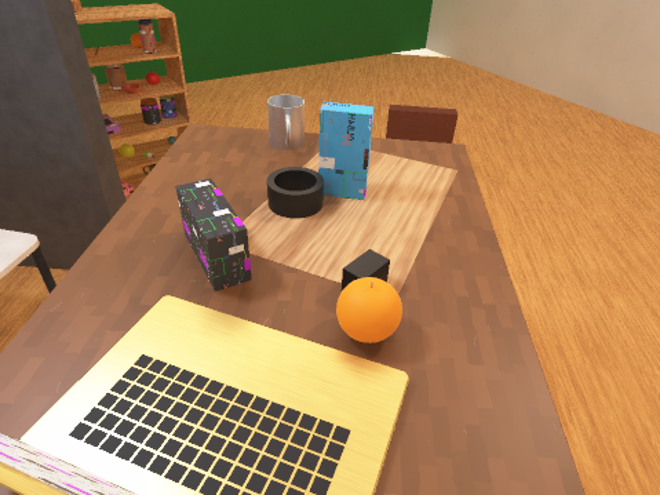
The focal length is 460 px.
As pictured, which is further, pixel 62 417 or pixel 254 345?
pixel 254 345

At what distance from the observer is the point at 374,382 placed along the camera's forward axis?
0.533 m

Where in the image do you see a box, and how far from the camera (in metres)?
[215,233], 0.615 metres

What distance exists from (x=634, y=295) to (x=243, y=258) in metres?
2.025

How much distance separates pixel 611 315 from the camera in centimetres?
191.5

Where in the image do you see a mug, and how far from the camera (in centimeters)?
(285, 122), 96.2 centimeters

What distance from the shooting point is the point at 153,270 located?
693 millimetres

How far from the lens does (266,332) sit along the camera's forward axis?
58.8cm

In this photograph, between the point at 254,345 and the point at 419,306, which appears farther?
the point at 419,306

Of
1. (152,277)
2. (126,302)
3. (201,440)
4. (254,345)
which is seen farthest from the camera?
(152,277)

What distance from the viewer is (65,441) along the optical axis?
1.536 feet

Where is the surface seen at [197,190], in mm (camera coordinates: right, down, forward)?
(-198, -85, 699)

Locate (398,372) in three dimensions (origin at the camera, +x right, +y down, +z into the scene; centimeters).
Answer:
(8.2, 14.9, 54.5)

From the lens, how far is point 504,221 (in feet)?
8.056

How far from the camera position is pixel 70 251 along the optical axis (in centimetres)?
196.3

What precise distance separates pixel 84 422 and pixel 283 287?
291mm

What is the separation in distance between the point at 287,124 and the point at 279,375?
0.585m

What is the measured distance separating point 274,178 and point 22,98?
1233mm

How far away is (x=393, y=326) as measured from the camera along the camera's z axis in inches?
22.12
